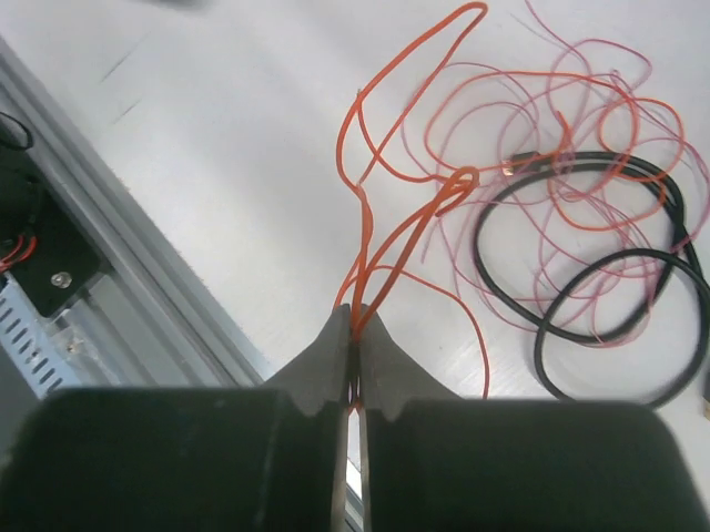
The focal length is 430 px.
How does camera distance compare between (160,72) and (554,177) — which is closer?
(554,177)

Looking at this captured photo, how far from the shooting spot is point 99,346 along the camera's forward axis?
0.34m

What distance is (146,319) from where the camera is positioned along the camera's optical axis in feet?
1.12

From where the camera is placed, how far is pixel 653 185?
30.3cm

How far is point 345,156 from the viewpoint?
13.22 inches

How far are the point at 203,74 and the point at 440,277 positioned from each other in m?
0.25

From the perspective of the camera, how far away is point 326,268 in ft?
1.07

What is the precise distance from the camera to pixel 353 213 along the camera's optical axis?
330 mm

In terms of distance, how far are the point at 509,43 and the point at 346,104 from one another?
13.2 centimetres

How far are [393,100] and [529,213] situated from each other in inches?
5.27

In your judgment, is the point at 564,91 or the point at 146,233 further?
the point at 146,233

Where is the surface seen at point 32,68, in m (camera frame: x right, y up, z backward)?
(-0.289, 0.170, -0.380)

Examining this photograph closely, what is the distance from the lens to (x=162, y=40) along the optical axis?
1.199 ft

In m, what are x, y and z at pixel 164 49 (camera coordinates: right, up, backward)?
(-0.165, 0.179, -0.364)

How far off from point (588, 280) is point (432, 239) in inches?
4.42

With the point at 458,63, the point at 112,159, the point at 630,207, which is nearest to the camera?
the point at 630,207

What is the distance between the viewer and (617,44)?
0.32 metres
